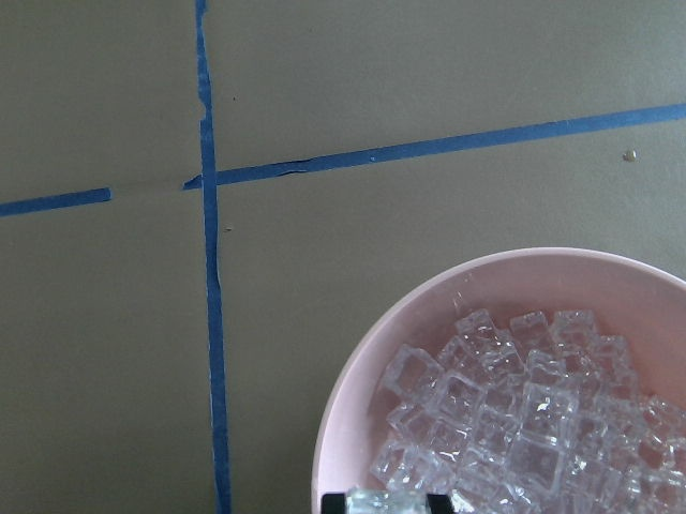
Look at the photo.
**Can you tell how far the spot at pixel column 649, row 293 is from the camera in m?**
0.218 metres.

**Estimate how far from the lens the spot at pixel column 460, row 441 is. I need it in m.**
0.252 metres.

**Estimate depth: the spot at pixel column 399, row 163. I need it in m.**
0.333 metres.

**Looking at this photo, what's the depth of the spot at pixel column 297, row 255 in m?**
0.329 metres.

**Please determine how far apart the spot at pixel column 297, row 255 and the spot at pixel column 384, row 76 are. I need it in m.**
0.139 metres.

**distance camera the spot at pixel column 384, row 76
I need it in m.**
0.346 metres.

